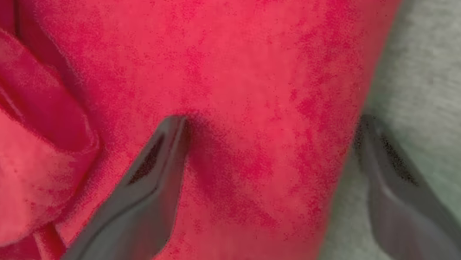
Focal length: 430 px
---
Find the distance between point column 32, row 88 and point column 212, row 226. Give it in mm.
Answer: 69 millimeters.
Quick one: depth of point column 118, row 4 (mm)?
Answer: 122 millimeters.
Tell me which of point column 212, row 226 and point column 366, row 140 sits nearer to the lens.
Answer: Point column 366, row 140.
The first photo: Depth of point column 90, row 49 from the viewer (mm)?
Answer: 132 millimeters.
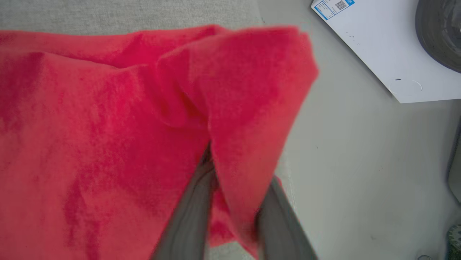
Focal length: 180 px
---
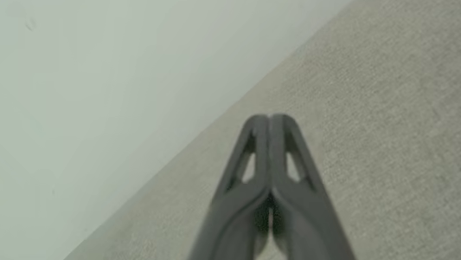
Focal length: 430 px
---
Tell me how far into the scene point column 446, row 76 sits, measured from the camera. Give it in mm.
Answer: 241 millimeters.
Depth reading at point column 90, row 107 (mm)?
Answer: 773 millimeters.
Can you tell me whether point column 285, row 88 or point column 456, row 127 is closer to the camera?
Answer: Point column 456, row 127.
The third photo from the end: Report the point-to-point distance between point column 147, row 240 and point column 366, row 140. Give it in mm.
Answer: 50 millimeters.
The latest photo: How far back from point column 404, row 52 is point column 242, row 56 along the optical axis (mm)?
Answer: 398 millimeters.
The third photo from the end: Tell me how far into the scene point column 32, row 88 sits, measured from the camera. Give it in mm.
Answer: 133 millimeters.
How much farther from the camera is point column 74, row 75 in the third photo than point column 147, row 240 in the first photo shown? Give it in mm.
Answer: 651 millimeters.
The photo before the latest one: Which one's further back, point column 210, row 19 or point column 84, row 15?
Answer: Point column 210, row 19.
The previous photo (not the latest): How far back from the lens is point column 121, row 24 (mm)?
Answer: 125 millimeters.
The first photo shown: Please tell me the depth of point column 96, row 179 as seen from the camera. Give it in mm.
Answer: 140 millimeters.
